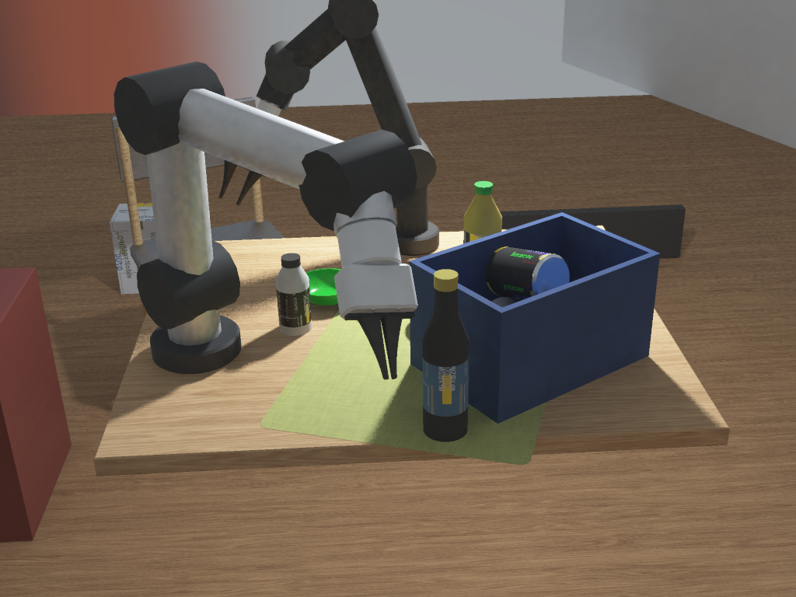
Input: Give me the direct distance from the can at [525, 272] to the bottle at [445, 364]. (in m)
Output: around 0.23 m
Input: Tell me the depth offset from the can at [525, 272] to pixel [300, 47]. (in m)
Output: around 0.30 m
Input: What's the extra depth of pixel [747, 438] beyond pixel [356, 273], in m?
Output: around 1.62 m
